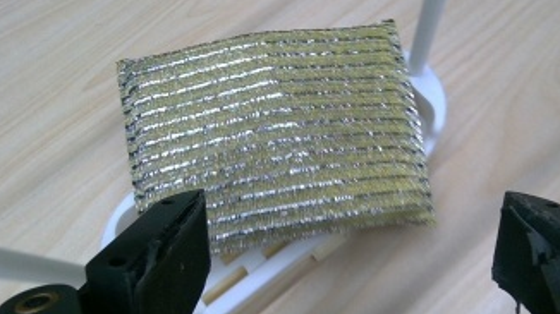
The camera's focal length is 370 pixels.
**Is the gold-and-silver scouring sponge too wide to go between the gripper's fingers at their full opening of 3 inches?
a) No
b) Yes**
b

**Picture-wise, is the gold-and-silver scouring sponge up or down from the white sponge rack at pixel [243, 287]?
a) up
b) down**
a

